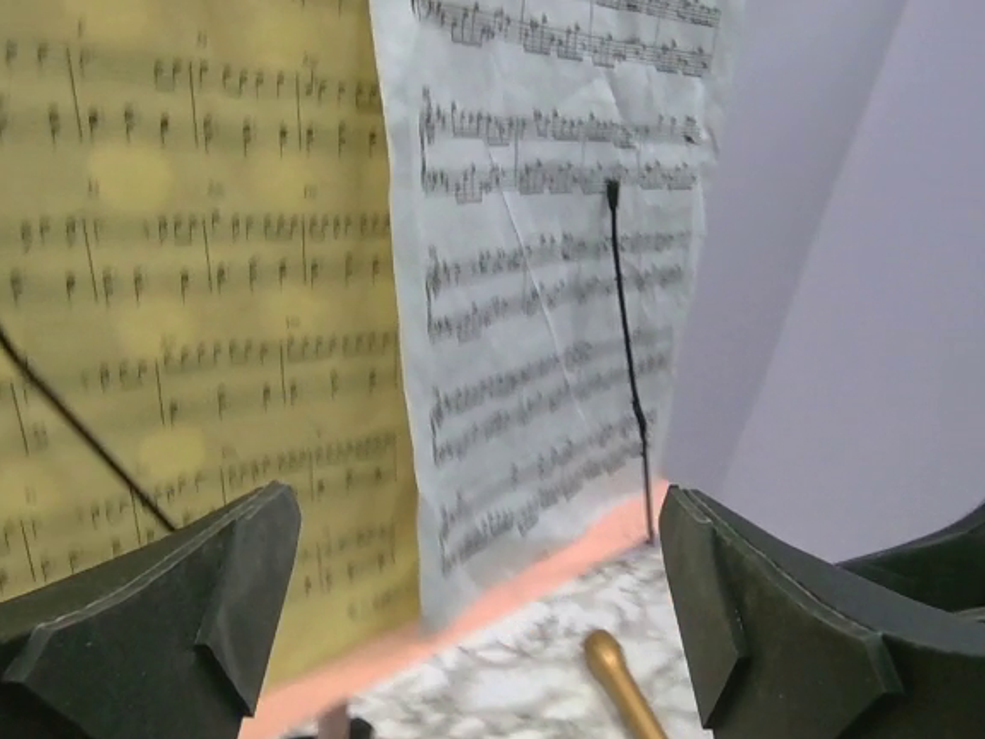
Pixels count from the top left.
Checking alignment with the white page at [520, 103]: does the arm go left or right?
right

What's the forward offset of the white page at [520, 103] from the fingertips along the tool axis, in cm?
17.4 cm

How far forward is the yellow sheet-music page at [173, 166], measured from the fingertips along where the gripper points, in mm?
93 mm

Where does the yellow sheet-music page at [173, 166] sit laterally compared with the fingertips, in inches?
left by 3.4 in

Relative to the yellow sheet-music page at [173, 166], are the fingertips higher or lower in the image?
lower

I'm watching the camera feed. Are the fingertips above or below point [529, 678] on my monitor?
above

